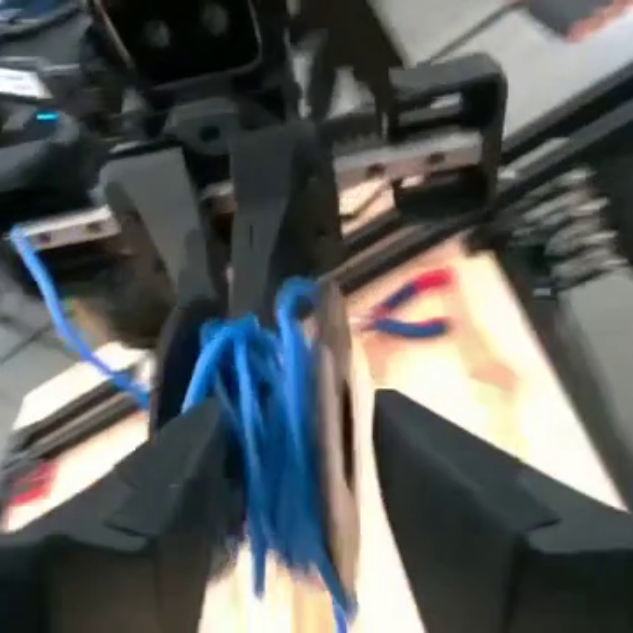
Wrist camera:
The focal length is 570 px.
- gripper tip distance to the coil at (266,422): 9 mm
